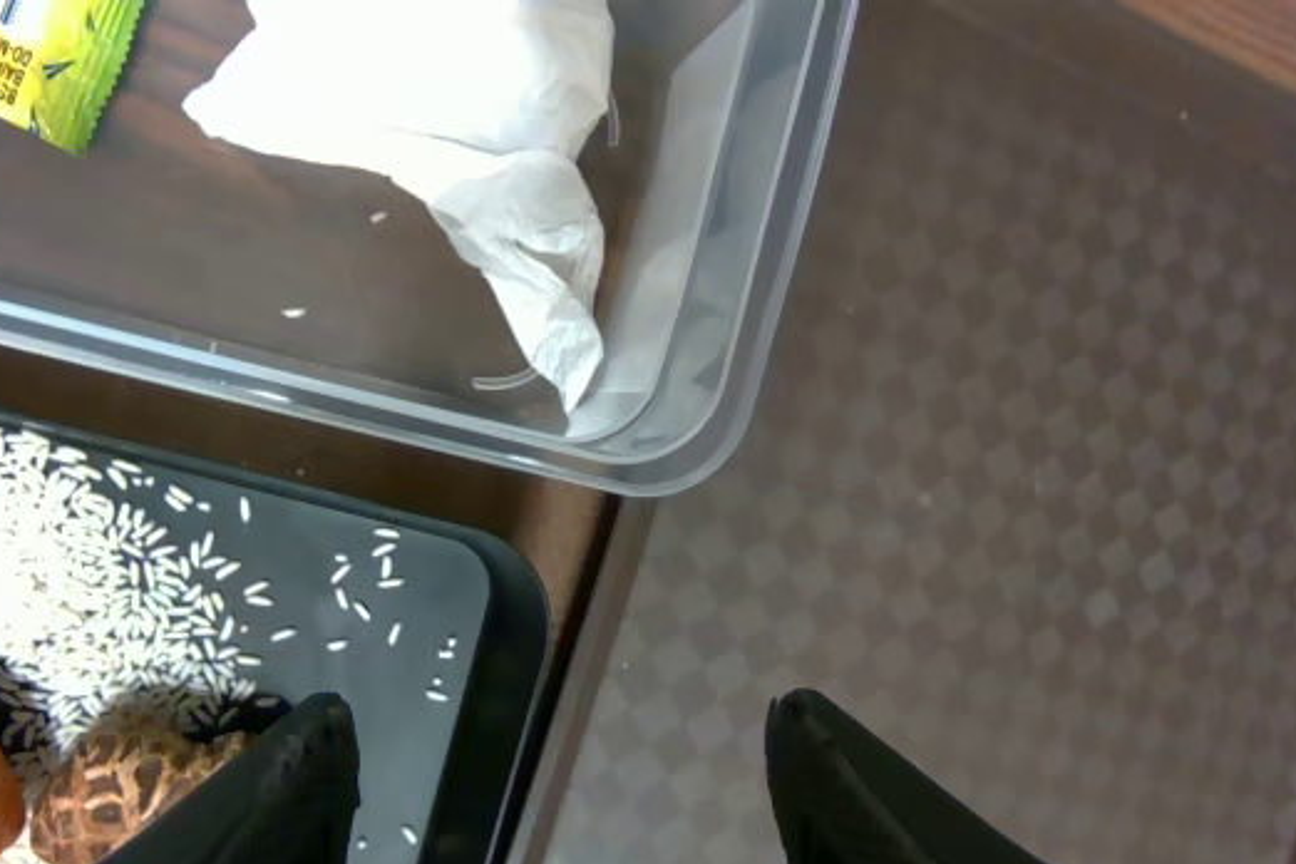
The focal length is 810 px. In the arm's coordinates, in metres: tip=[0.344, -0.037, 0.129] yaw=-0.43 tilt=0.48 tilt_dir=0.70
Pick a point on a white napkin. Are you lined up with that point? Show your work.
White napkin: pixel (440, 95)
Spot straight below the gripper: (455, 556)
Error right in the image ~ -0.006 m
Error up in the image ~ 0.121 m
Image right, in the arm's axes = (cos(yaw), sin(yaw)) = (cos(-0.43), sin(-0.43)) = (0.909, -0.417)
Image up, in the arm's axes = (-sin(yaw), cos(yaw)) = (0.417, 0.909)
Move = error right * image right + error up * image up = -0.006 * (0.909, -0.417) + 0.121 * (0.417, 0.909) = (0.045, 0.112) m
New position = tip + move = (0.344, -0.037) + (0.045, 0.112) = (0.389, 0.075) m
Length of the move = sqrt(0.045**2 + 0.112**2) = 0.121 m
Lined up (within 0.02 m)? 0.121 >= 0.02, so no
